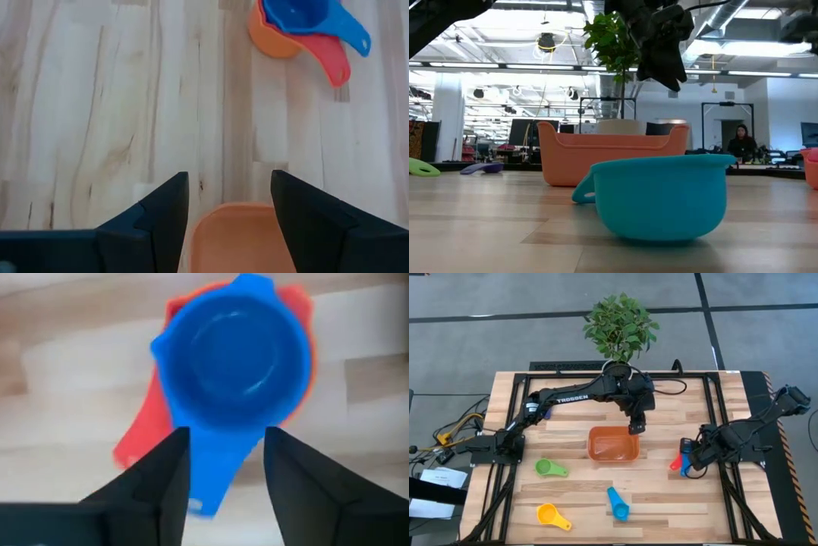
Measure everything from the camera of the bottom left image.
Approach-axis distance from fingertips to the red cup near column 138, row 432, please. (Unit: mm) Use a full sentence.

To be level with the red cup near column 138, row 432, the gripper must still advance 73 mm.

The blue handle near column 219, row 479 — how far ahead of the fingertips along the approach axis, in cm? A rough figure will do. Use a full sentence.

The along-axis distance from the fingertips to the blue handle near column 219, row 479 works out to 6 cm.

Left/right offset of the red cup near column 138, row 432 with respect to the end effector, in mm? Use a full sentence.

The left/right displacement of the red cup near column 138, row 432 relative to the tool tip is 48 mm left.

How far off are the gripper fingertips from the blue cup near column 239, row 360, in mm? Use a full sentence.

The blue cup near column 239, row 360 is located 68 mm from the end effector's fingertips.

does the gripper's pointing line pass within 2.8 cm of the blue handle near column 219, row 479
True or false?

False.

